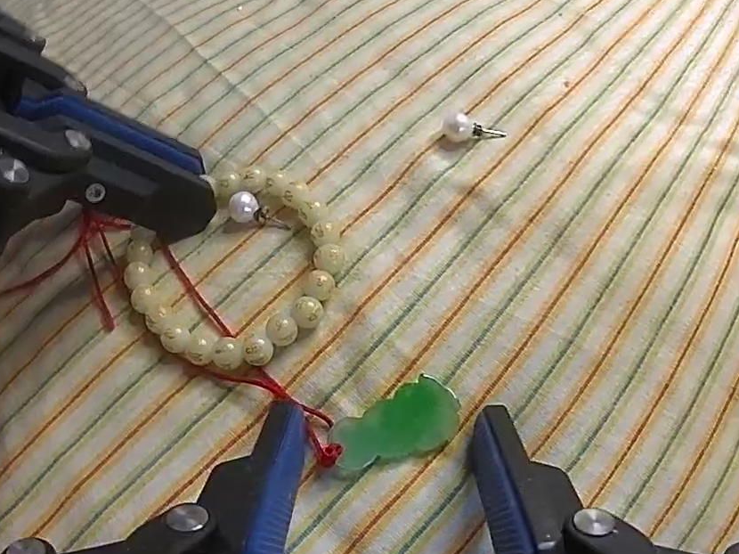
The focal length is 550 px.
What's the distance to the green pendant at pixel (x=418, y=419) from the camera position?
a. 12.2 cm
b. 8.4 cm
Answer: a
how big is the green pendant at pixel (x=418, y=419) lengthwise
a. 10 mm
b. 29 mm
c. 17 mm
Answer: b
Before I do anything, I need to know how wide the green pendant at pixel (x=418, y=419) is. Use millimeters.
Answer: 14 mm
